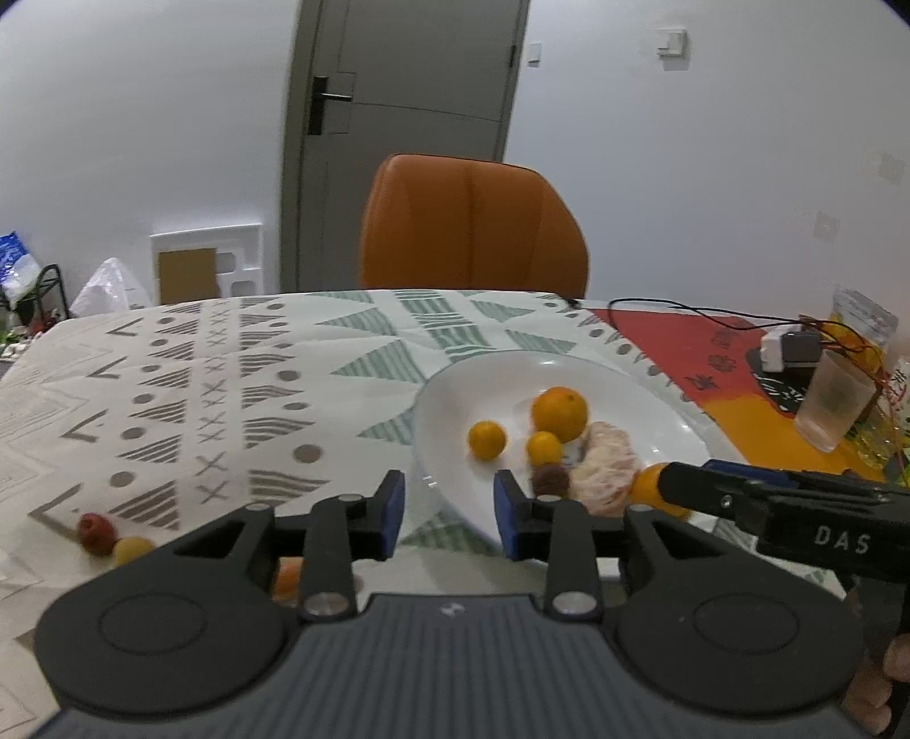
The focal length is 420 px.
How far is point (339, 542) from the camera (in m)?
0.08
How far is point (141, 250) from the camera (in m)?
1.26
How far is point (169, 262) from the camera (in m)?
1.29
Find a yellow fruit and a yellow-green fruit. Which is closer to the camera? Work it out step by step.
Yellow fruit: pixel (561, 409), depth ≈ 27.9 cm
Yellow-green fruit: pixel (128, 545), depth ≈ 15.0 cm
Compare the depths: 15.0 < 27.9
Closer to the camera: yellow-green fruit
